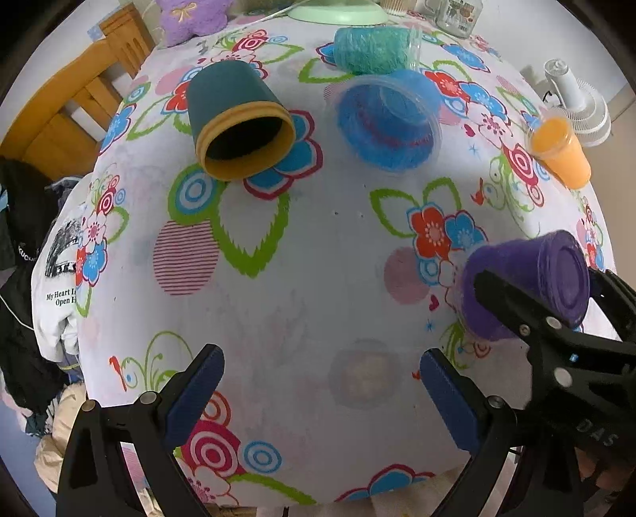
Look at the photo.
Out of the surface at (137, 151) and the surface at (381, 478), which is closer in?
The surface at (381, 478)
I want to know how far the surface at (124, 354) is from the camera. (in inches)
Around 5.6 inches
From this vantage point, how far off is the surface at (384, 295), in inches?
Around 6.0 inches
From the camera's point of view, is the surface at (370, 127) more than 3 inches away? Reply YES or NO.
YES
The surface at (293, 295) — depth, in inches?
Around 6.0 inches
